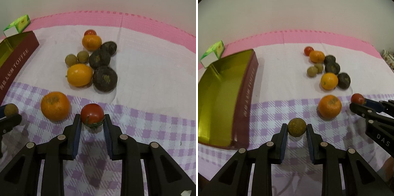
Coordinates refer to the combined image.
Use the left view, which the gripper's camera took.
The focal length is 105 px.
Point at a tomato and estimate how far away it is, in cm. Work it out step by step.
Pixel: (92, 113)
Opposite edges: (80, 117), (104, 114)
Span in the image = √((104 - 80)² + (117 - 114)²) = 24 px
Physical span ≈ 2.7 cm
Distance = focal length · physical span / span in the image = 105 · 2.7 / 24 = 11.8 cm
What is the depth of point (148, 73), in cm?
17.5
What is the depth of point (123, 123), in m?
0.135
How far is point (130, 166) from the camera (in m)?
0.047
